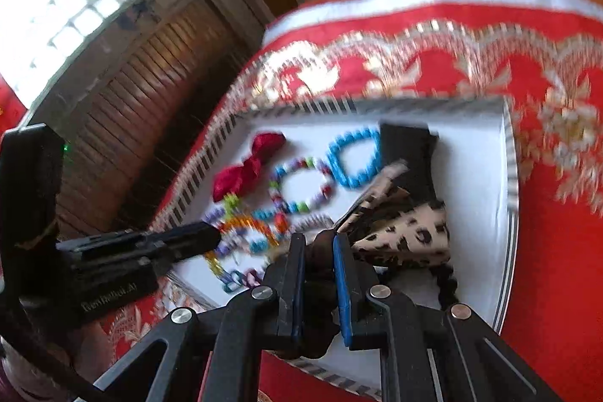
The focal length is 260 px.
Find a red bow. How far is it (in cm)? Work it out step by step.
Pixel: (237, 179)
Opposite edges: (214, 201), (283, 134)
Size in the image = √((283 − 214)² + (201 − 134)²) = 96 px
Actual size ≈ 10.9 cm
Depth = focal length × actual size ÷ size in the image = 260 × 10.9 ÷ 96 = 29.5 cm
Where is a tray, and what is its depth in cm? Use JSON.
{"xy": [475, 158], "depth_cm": 18.8}
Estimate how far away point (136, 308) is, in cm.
27.5
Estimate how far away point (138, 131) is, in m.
0.44
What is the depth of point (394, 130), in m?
0.20
